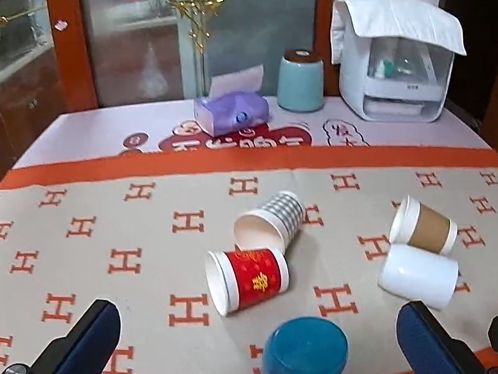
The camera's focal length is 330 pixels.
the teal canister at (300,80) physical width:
110 mm
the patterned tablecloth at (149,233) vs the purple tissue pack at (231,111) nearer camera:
the patterned tablecloth
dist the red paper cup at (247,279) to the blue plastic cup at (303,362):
128 mm
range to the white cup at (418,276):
345 mm
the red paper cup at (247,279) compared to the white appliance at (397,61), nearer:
the red paper cup
